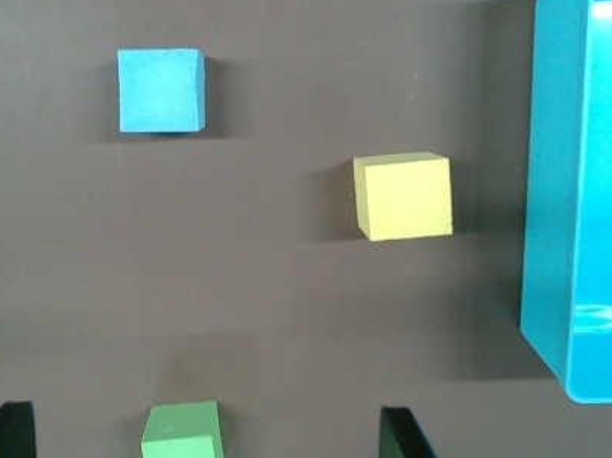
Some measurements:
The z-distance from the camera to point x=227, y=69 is 19 in.
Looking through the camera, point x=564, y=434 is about 23 in away.
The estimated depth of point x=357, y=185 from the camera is 19 in.
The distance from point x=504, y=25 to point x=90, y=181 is 15 in.
